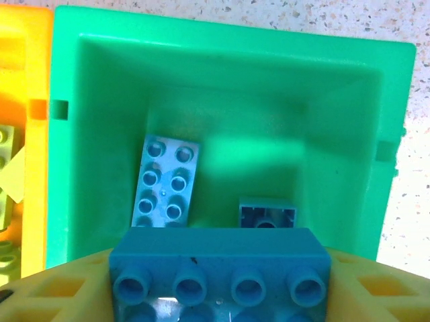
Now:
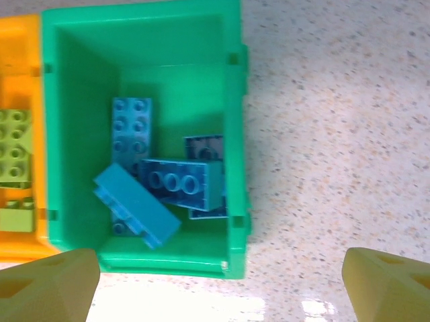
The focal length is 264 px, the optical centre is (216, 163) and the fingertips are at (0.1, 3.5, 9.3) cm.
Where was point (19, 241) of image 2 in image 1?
out of view
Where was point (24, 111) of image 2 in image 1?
[4, 129]
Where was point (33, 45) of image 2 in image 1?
[36, 61]
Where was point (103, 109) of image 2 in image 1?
[127, 148]
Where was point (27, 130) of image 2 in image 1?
[7, 158]
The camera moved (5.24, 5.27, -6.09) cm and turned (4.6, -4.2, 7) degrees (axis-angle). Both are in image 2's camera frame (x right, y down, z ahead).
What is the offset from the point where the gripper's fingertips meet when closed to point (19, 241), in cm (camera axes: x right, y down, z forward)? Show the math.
Match in image 1: out of view, so can't triangulate
Estimated depth ~ 22.2 cm
Right of the camera ~ -16.8 cm
Down from the camera ~ 6.6 cm
Offset = (right, down, depth) - fingertips = (-16.8, 6.6, 22.2) - (0.1, 3.5, 9.3) = (-16.9, 3.1, 12.9) cm
Between the fingers? no
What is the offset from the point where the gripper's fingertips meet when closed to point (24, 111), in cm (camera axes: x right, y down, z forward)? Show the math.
Match in image 1: (4, 129)
Lens distortion: small
Without the rotation = (4, 129) rotated by (-4.6, 4.2, -7) degrees = (34, 175)
Parallax in y = 175 - 111 = 64 px
Pixels from centre = 175 - 163 = 12 px
Depth = (focal length * move down - pixels from centre * move ahead) / parallax = (264 * 5.27 - 12 * (-6.09)) / 64 = (1391.28 - (-73.08)) / 64 = 1464.36 / 64 = 22.9 cm
Right of the camera ~ -16.9 cm
Down from the camera ~ -4.6 cm
Offset = (right, down, depth) - fingertips = (-16.9, -4.6, 22.9) - (0.1, 3.5, 9.3) = (-17.0, -8.1, 13.6) cm
Between the fingers? no
